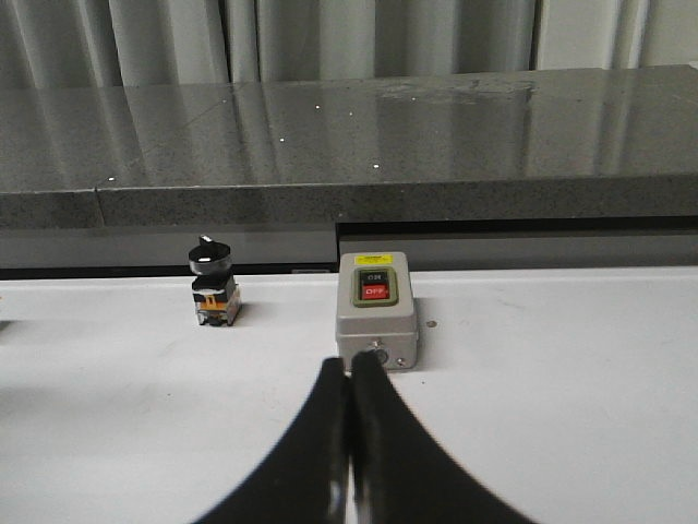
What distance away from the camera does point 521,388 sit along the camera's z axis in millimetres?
376

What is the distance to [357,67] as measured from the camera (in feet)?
3.48

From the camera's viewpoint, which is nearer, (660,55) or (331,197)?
(331,197)

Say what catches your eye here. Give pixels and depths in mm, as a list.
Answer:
- grey box [376, 310]: 383 mm

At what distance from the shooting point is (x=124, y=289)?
1.736ft

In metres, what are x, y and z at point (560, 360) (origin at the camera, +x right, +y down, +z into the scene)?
(0.159, 0.083, 0.401)

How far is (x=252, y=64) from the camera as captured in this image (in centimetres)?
103.9

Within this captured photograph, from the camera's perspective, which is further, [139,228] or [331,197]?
[139,228]

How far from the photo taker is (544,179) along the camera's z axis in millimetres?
478

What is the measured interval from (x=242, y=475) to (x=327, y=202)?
10.06 inches

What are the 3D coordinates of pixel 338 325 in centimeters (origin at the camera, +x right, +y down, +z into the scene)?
(-0.5, 5.4, 38.2)

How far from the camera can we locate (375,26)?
1021 millimetres

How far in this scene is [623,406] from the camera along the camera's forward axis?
0.36 metres

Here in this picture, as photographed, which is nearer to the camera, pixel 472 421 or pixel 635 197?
pixel 472 421

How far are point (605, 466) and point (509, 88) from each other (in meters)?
0.68

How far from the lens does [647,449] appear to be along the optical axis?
324 millimetres

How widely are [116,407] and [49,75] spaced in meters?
0.96

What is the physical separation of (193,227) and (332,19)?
674mm
